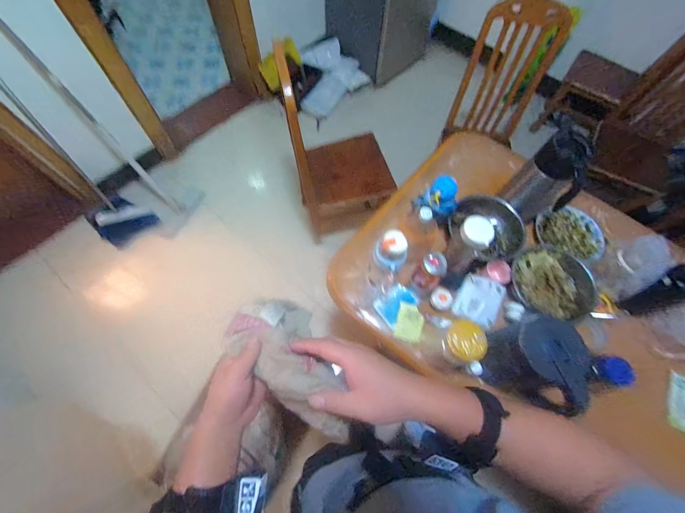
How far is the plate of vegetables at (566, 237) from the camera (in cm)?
90.9
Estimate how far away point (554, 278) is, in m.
0.810
